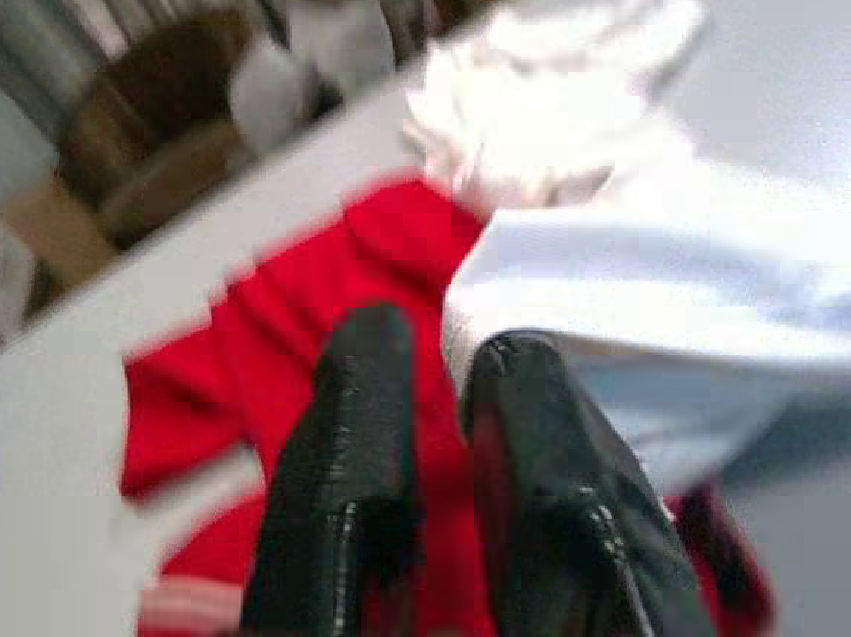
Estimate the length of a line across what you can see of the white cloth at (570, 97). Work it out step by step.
Real size: about 19.7 cm
Endpoints: (414, 140), (675, 69)
Size in the image = sqrt((675 - 414)^2 + (140 - 69)^2) = 270 px
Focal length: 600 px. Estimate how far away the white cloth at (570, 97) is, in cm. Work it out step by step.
Depth = focal length * real size / size in the image = 600 * 19.7 / 270 = 43.8 cm
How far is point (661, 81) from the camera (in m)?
0.39
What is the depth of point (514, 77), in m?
0.48
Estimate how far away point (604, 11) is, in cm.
50.0
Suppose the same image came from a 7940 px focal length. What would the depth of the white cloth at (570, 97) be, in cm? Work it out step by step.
Depth = focal length * real size / size in the image = 7940 * 19.7 / 270 = 579.3 cm
